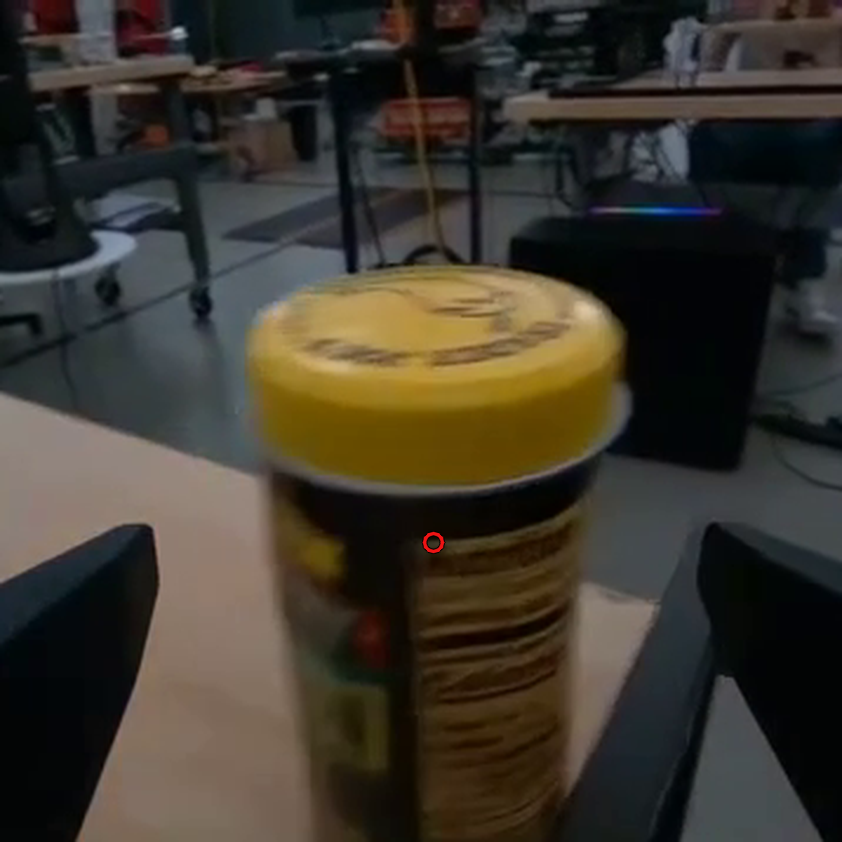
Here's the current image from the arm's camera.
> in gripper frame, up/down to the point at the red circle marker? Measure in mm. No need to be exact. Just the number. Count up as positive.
10
